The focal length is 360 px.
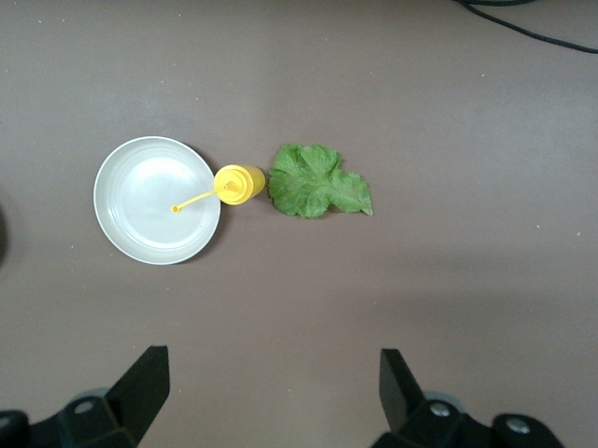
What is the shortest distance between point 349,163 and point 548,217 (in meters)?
0.323

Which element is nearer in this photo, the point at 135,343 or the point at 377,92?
the point at 377,92

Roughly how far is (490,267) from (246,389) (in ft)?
1.496

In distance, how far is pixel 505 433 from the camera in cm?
9.3

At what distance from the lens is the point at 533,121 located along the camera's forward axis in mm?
541

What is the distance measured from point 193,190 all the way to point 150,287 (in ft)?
0.597

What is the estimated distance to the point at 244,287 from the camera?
0.596 meters

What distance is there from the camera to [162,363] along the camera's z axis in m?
0.143

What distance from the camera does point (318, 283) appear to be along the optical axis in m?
0.590

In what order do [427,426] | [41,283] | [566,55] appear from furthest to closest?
1. [41,283]
2. [566,55]
3. [427,426]

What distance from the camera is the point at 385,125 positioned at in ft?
1.802

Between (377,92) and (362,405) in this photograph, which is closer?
(377,92)

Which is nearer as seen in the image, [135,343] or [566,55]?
[566,55]

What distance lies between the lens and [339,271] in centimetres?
58.6

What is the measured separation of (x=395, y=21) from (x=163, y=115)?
1.236 feet

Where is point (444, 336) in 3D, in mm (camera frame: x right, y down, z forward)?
(237, 184, 596)

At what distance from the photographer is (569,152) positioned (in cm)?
54.6

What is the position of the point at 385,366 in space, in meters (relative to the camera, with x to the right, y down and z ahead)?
(0.032, 0.054, 0.138)

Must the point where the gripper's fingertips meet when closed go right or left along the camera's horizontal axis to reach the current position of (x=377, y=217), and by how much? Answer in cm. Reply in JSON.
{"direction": "right", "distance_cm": 13.2}

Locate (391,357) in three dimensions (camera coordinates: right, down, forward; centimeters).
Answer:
(3.4, 5.0, 13.6)

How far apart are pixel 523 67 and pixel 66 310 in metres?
0.827

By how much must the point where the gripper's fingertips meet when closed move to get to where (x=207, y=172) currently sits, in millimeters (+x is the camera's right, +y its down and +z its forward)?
(-130, -140, 381)

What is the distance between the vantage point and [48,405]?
64.0cm

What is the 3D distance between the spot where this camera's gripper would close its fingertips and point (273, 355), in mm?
477

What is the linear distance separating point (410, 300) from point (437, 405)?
0.508 m

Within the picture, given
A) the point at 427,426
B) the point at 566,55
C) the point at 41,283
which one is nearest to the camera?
the point at 427,426

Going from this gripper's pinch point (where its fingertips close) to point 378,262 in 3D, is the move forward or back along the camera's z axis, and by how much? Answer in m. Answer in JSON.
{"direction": "forward", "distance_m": 0.418}
